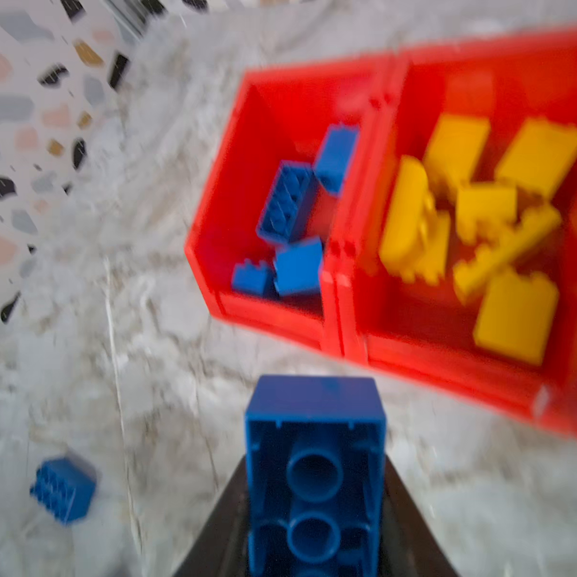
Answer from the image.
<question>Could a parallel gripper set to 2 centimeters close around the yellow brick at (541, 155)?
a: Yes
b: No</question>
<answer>b</answer>
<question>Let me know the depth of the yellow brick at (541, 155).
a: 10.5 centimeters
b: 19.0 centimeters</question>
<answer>b</answer>
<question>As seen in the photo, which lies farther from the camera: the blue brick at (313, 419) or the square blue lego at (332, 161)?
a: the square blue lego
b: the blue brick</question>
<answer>a</answer>
